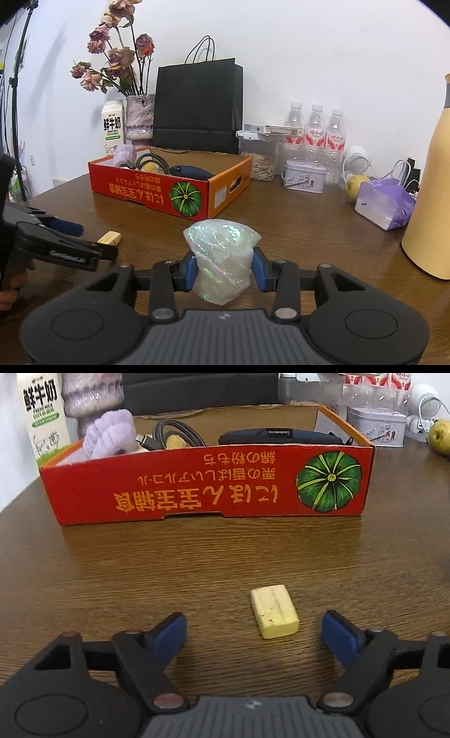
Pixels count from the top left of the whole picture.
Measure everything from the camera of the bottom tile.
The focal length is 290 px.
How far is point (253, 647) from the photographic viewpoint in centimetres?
15.6

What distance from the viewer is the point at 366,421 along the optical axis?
0.412 metres

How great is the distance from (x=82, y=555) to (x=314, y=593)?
0.661 ft

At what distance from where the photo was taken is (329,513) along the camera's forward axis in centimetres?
25.2

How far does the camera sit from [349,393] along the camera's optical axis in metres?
0.456

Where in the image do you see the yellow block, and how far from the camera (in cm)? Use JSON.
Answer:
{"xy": [275, 611], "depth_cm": 16.0}

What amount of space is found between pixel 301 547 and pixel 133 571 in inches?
5.25

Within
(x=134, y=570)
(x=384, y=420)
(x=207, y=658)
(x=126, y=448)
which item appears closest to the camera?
(x=207, y=658)

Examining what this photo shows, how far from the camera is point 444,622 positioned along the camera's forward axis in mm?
146

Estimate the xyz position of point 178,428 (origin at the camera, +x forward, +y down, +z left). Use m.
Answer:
(0.325, -0.153, 0.059)

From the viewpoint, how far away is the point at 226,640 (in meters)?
0.163

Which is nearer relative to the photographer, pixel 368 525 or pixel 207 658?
pixel 207 658

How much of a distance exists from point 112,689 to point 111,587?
155 millimetres

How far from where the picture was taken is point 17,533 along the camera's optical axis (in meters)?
0.293

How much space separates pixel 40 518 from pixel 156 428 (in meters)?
0.191

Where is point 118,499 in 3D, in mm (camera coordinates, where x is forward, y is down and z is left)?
(261, -52, 103)

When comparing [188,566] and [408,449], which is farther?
[408,449]

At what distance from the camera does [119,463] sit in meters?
0.236
